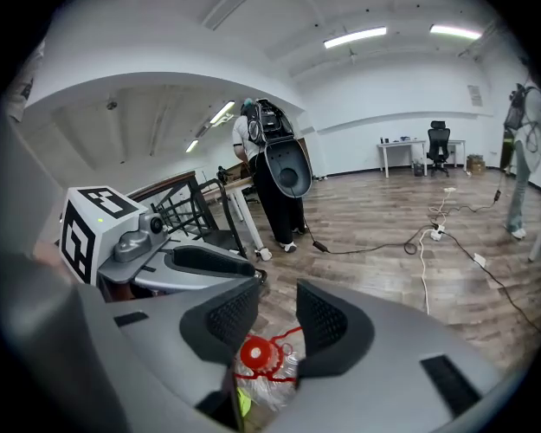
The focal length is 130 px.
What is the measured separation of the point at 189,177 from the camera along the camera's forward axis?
1.11 m

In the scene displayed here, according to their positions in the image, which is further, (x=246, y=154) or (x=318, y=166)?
(x=318, y=166)

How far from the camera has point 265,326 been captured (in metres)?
0.66

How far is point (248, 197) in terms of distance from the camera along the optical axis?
3.99 metres

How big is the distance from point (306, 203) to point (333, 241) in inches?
51.15

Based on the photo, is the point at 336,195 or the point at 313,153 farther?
the point at 313,153

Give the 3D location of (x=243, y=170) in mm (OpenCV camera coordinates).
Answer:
(-647, -1110, 2987)

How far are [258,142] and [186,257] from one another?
1.03 metres

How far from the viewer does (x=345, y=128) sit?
2.96 metres

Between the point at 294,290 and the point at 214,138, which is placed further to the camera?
the point at 214,138

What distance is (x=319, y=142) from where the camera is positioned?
11.659 feet

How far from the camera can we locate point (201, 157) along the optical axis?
18.186 ft

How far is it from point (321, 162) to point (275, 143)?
3.43 meters

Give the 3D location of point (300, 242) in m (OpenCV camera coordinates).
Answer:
(0.319, 0.280, 1.336)

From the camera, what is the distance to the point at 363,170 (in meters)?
3.23

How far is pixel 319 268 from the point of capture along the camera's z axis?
3.096 ft

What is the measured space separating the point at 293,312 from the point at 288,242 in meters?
0.65

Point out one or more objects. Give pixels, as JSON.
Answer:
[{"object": "water jug", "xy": [254, 354]}]
